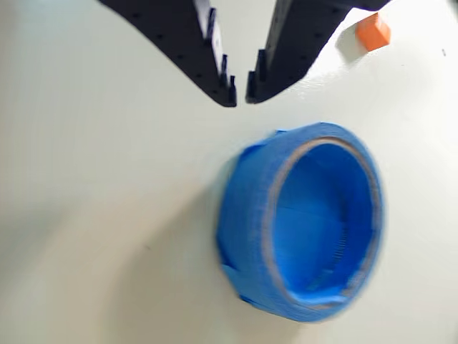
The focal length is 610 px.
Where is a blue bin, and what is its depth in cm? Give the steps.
Location: (304, 222)
Opposite edges: (274, 314), (329, 123)
Apparent span = √((329 − 274)² + (314 − 123)²) = 199 px
Physical span ≈ 5.9 cm
Distance from the camera = focal length × physical span ÷ apparent span = 610 × 5.9 ÷ 199 = 18.1 cm
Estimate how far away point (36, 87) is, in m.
0.141
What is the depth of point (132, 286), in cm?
15.8
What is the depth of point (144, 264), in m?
0.160
